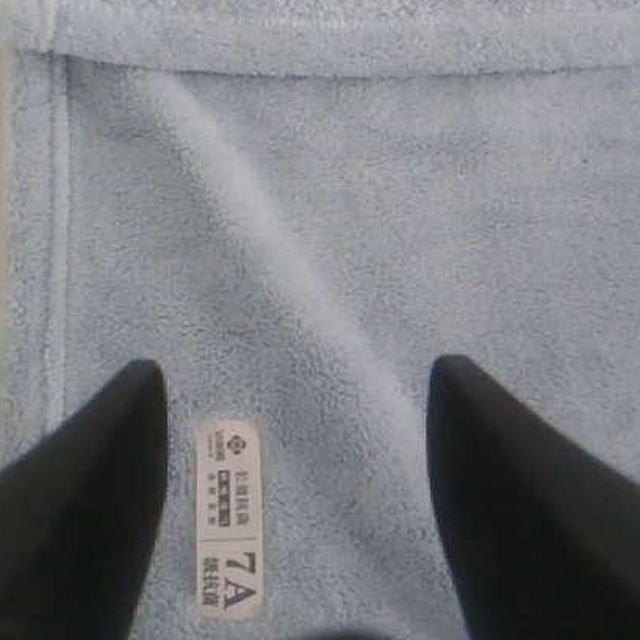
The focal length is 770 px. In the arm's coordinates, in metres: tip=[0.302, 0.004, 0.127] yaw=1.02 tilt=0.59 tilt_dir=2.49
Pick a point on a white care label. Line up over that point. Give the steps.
White care label: at (230, 520)
Spot straight below the gripper: (275, 434)
Gap right in the image ~ -0.013 m
Gap up in the image ~ -0.026 m
Image right, in the arm's axes = (cos(yaw), sin(yaw)) = (cos(1.02), sin(1.02)) = (0.523, 0.852)
Image up, in the arm's axes = (-sin(yaw), cos(yaw)) = (-0.852, 0.523)
Move = gap right * image right + gap up * image up = -0.013 * (0.523, 0.852) + (-0.026) * (-0.852, 0.523) = (0.015, -0.025) m
Goal = tip + move = (0.302, 0.004) + (0.015, -0.025) = (0.317, -0.021) m
Distance to move = sqrt(0.015**2 + (-0.025)**2) = 0.029 m
Lined up before moving (within 0.02 m)? 0.029 >= 0.02, so no
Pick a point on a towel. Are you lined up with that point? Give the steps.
Towel: at (460, 215)
Spot straight below the gripper: (275, 434)
Gap right in the image ~ 0.064 m
Gap up in the image ~ 0.075 m
Image right, in the arm's axes = (cos(yaw), sin(yaw)) = (cos(1.02), sin(1.02)) = (0.523, 0.852)
Image up, in the arm's axes = (-sin(yaw), cos(yaw)) = (-0.852, 0.523)
Move = gap right * image right + gap up * image up = 0.064 * (0.523, 0.852) + 0.075 * (-0.852, 0.523) = (-0.030, 0.094) m
Goal = tip + move = (0.302, 0.004) + (-0.030, 0.094) = (0.272, 0.098) m
Distance to move = sqrt((-0.030)**2 + 0.094**2) = 0.099 m
Lined up (within 0.02 m)? 0.099 >= 0.02, so no
